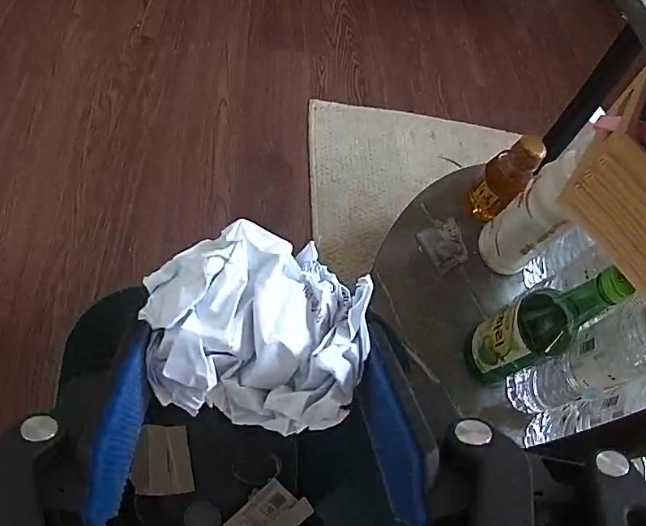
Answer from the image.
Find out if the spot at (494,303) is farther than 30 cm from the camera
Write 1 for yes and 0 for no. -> 1
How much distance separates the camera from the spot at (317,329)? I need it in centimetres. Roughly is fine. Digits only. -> 11
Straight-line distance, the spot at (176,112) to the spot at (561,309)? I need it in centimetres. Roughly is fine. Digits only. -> 58
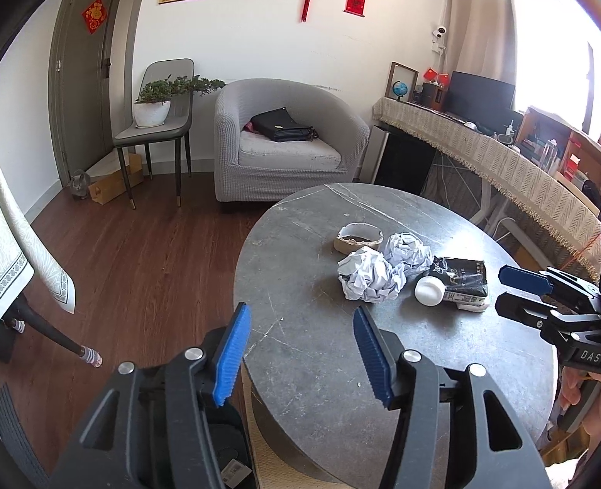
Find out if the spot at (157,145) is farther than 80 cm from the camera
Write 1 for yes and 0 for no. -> 1
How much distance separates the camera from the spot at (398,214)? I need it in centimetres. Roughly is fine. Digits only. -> 35
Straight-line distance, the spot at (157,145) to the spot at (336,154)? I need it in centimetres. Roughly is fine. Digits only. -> 121
